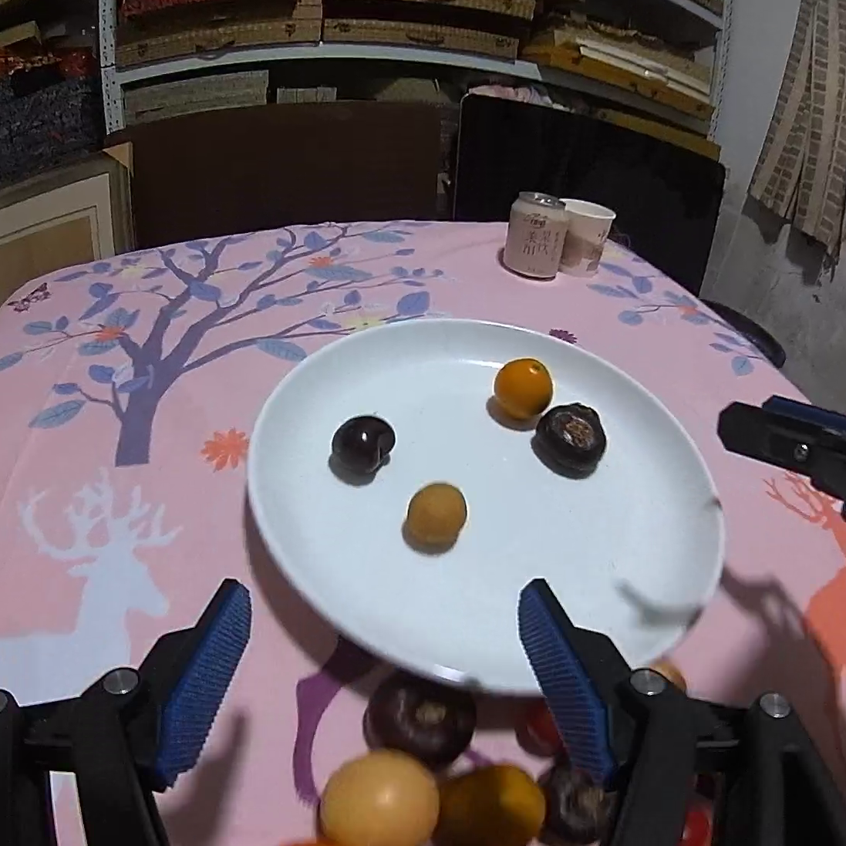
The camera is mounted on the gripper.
**Question:** I want to know how far the pale yellow fruit near <436, 517> is from the camera. Reply in plain English.
**Answer:** 21.3 centimeters from the camera.

**Question:** Verify: width of the orange fruit near <524, 389> > 1.7 centimeters? Reply YES or NO.
**Answer:** YES

**Question:** Tell me the distance between the camera and the white plate near <584, 578>. Reply in plain English.
**Answer:** 21.5 centimeters, roughly.

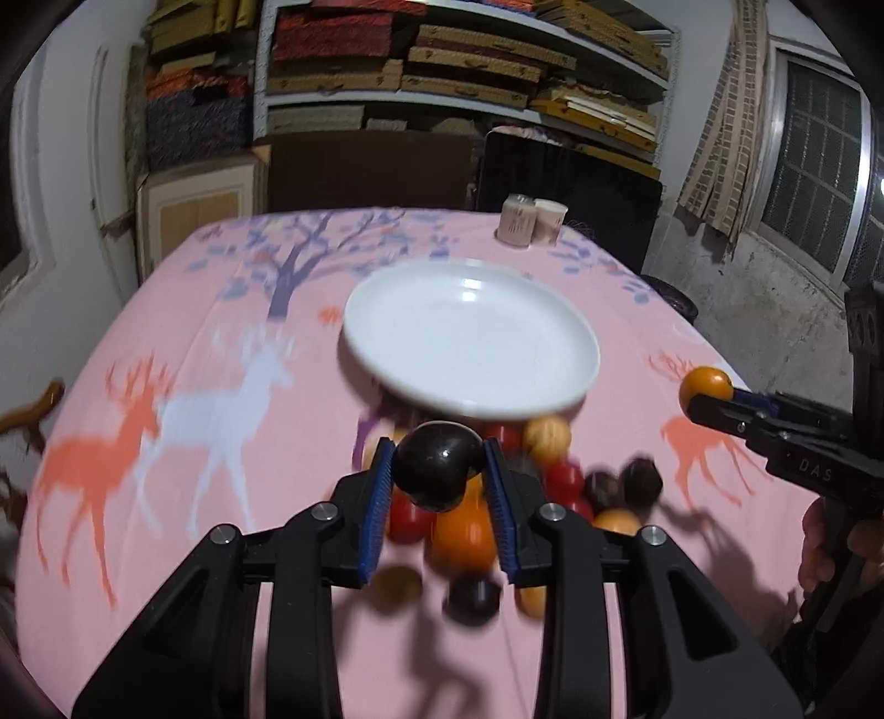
**Question:** I want to know how far the dark plum near <438, 466> is from the camera. Reply in plain English.
**Answer:** 10.1 centimeters from the camera.

**Question:** Verify: width of the dark plum near <438, 466> > 5.3 centimeters? Reply YES or NO.
**Answer:** NO

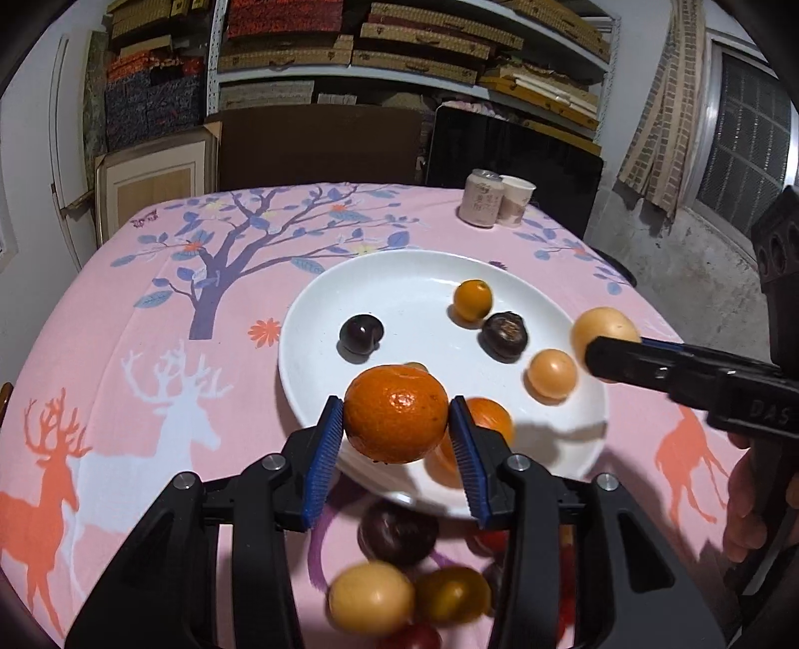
**Question:** I want to know how far the orange mandarin near <397, 412> is from the camera. Reply in plain English.
**Answer:** 10.8 centimeters from the camera.

**Question:** Verify: width of the orange mandarin near <397, 412> > 9 centimeters? Reply YES or NO.
**Answer:** NO

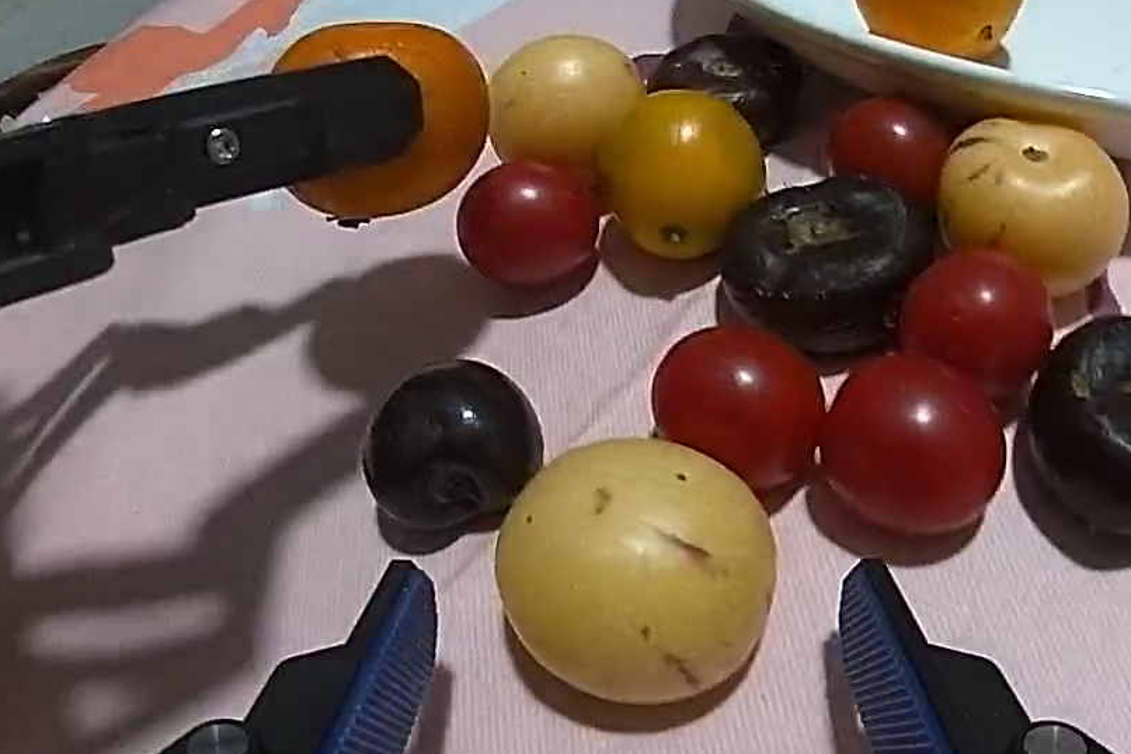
**Question:** I want to know how far the dark plum near <451, 445> is from the camera. Reply in plain English.
**Answer:** 14.6 centimeters from the camera.

